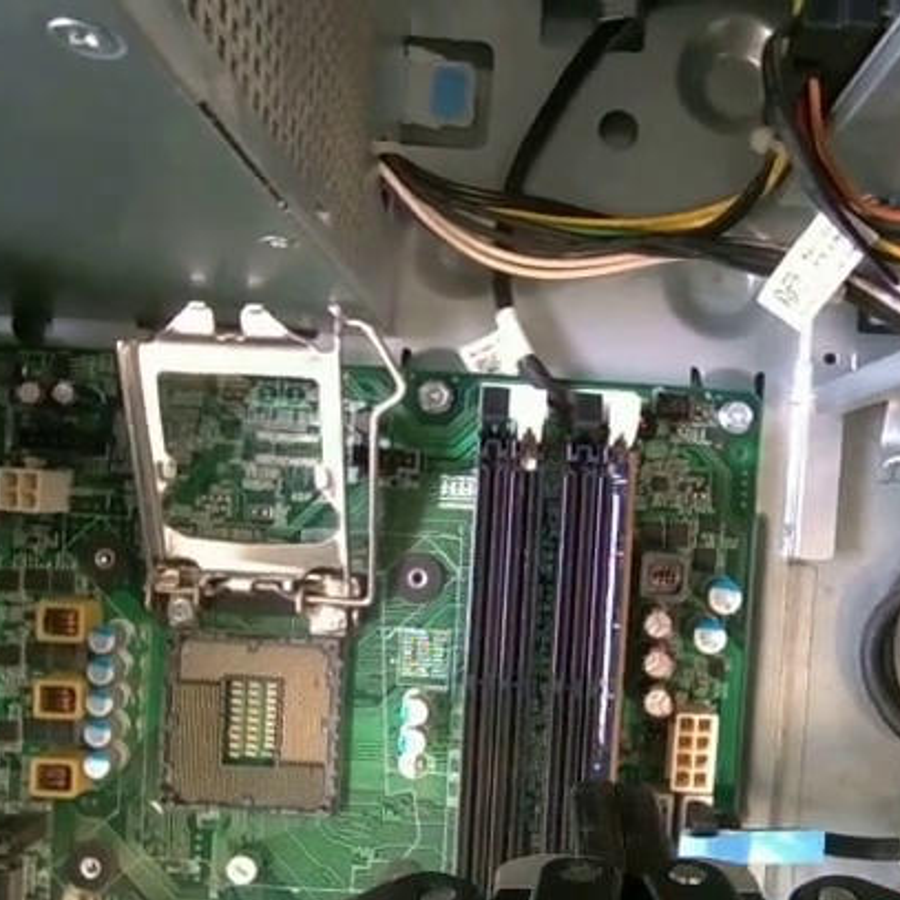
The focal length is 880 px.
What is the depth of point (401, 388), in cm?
18.8
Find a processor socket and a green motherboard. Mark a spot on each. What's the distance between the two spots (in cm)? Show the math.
Processor socket: pixel (244, 730), depth ≈ 21.0 cm
Green motherboard: pixel (416, 662), depth ≈ 21.2 cm
Offset across the image ≈ 4.5 cm
Depth offset = 21.2 - 21.0 = 0.2 cm
Straight-line distance = √(offset across the image² + depth offset²) = √(4.5² + 0.2²) = 4.5 cm
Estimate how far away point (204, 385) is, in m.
0.21
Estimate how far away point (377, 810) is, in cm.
21.3
